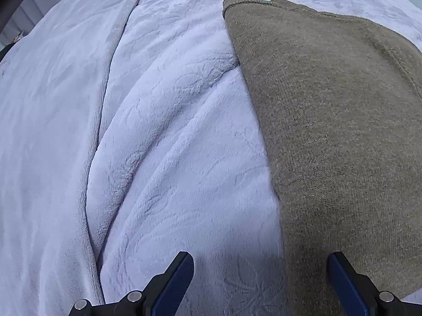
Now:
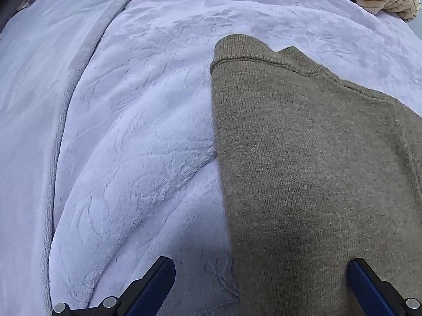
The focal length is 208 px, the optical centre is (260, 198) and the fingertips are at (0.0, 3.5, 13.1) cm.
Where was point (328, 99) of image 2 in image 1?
[311, 22]
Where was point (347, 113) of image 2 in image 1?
[327, 28]
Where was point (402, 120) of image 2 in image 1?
[374, 29]
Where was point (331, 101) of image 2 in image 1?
[313, 22]
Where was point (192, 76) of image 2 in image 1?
[210, 26]
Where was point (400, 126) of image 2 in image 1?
[373, 32]
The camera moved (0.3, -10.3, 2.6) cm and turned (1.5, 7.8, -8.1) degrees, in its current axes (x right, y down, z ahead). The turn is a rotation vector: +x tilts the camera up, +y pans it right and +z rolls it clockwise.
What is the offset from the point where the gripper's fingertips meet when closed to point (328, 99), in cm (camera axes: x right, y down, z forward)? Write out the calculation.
Same point in image 1: (311, 22)
Lens distortion: too large to triangulate
Estimated depth ≈ 14.5 cm
Right of the camera ≈ 5.4 cm
Down from the camera ≈ -7.8 cm
From the fingertips = (right, down, depth) - fingertips = (5.4, -7.8, 14.5) - (0.0, 3.5, 13.1) = (5.4, -11.3, 1.4) cm
Is that point where the fingertips would close? no
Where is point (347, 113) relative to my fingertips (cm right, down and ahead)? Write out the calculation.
Same point in image 1: (327, 28)
Lens distortion: too large to triangulate
Estimated depth ≈ 14.7 cm
Right of the camera ≈ 7.0 cm
Down from the camera ≈ -6.9 cm
From the fingertips = (right, down, depth) - fingertips = (7.0, -6.9, 14.7) - (0.0, 3.5, 13.1) = (7.0, -10.4, 1.6) cm
Is that point where the fingertips would close? no
